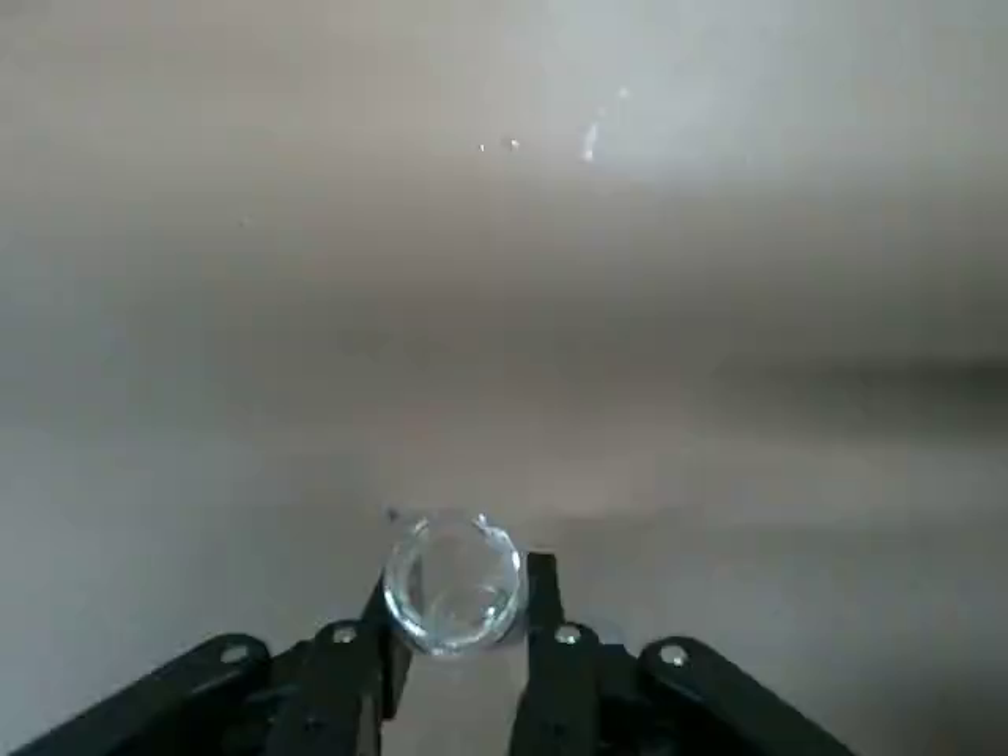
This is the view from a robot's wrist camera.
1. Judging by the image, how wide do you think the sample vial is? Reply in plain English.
Probably around 0.031 meters.
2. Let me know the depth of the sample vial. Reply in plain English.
Roughly 0.127 meters.
